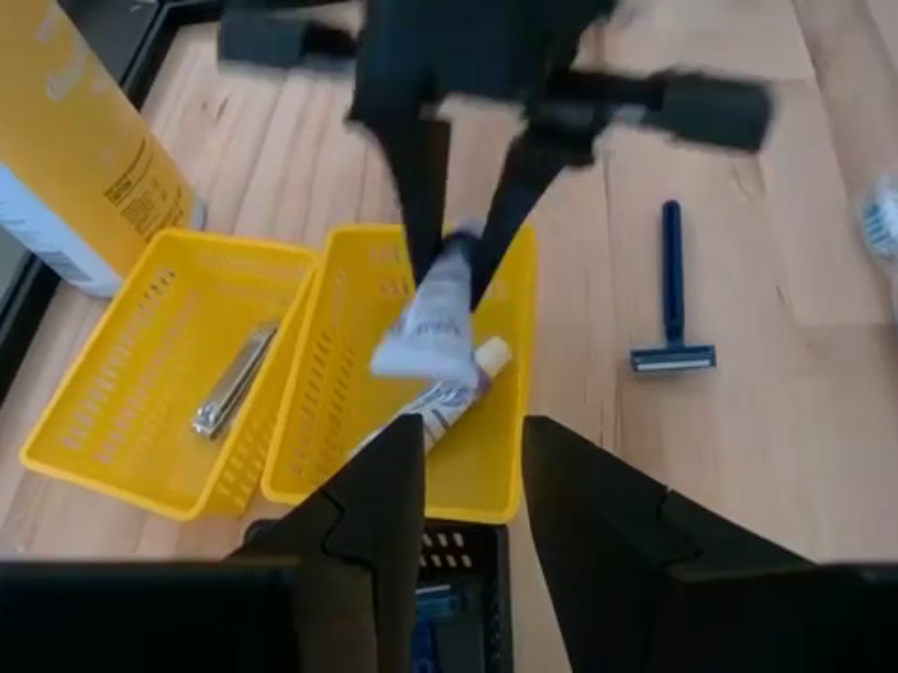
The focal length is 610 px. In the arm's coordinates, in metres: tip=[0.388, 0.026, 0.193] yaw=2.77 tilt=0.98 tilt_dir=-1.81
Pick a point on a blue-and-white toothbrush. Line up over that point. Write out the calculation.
Blue-and-white toothbrush: pixel (891, 215)
Spot straight below the gripper: (535, 635)
Gap right in the picture ≈ 0.210 m
Gap up in the picture ≈ 0.189 m
Picture right, in the arm's axes = (cos(yaw), sin(yaw)) = (cos(2.77), sin(2.77)) = (-0.932, 0.363)
Picture up, in the arm's axes = (-sin(yaw), cos(yaw)) = (-0.363, -0.932)
Move = gap right · picture right + gap up · picture up = 0.210 · (-0.932, 0.363) + 0.189 · (-0.363, -0.932) = (-0.264, -0.100) m
New position = tip + move = (0.388, 0.026) + (-0.264, -0.100) = (0.124, -0.074) m
Length of the move = √((-0.264)² + (-0.100)²) = 0.282 m
Already lined up (within 0.02 m)? 0.282 ≥ 0.02, so no
